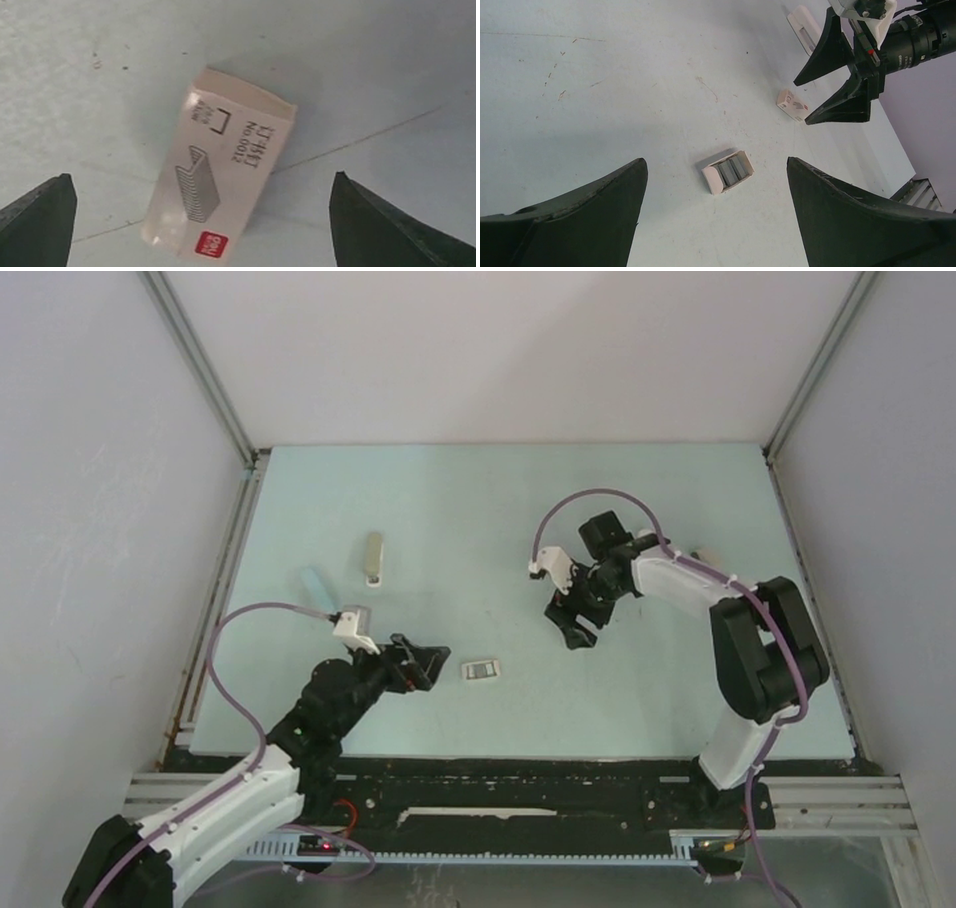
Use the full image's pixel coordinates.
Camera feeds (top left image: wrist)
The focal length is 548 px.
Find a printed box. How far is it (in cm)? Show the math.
Pixel: (223, 165)
Endpoints: (178, 254), (251, 84)
Size in pixels = √((251 - 178)² + (254 - 84)²) = 185 px
True size ≈ 5.6 cm
Distance = focal length · true size / size in pixels = 548 · 5.6 / 185 = 16.6 cm
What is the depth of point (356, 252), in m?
0.121
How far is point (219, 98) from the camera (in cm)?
14.7
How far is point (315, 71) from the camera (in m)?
0.159
